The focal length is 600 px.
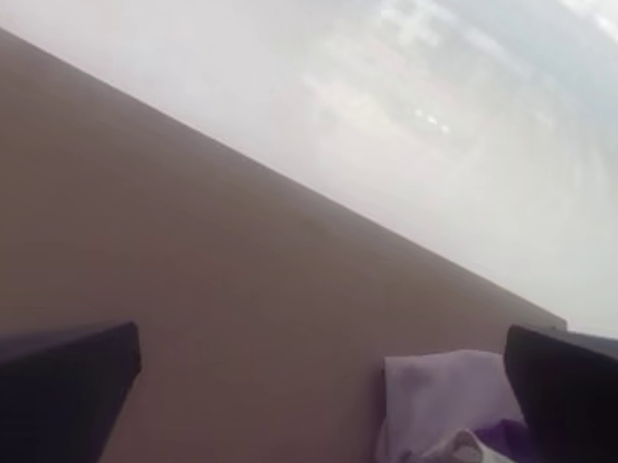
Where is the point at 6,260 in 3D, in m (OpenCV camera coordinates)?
(-0.226, 0.025, 0.406)

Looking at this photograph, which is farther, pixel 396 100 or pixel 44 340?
pixel 396 100

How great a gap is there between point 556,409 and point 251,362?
1.249 feet

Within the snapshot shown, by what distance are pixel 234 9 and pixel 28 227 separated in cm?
31.2

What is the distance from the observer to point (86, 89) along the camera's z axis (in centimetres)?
51.1

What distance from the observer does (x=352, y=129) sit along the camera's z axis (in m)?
0.669

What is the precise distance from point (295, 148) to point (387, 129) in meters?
0.118

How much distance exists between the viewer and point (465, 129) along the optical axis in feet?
2.060

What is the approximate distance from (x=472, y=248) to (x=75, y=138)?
509mm

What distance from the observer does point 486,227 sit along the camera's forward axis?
72.9 cm

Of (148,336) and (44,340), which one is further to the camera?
(148,336)

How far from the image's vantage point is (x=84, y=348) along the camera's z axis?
0.086 meters

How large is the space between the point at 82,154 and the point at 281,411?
0.266m

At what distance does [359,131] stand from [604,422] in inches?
24.08

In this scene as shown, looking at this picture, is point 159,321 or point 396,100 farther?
point 396,100

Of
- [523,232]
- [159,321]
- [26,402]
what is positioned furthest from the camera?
[523,232]

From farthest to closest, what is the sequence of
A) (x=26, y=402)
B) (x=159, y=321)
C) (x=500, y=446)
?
(x=159, y=321), (x=500, y=446), (x=26, y=402)

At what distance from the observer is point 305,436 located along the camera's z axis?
1.437 ft

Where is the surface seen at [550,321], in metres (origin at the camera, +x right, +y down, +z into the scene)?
(0.262, 0.101, 0.612)

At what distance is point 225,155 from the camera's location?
54.1 centimetres

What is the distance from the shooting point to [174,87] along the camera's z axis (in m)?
0.679

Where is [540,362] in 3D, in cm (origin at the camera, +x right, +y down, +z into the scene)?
(3.8, 2.2, 9.3)

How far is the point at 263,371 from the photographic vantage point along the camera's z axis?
0.452 meters
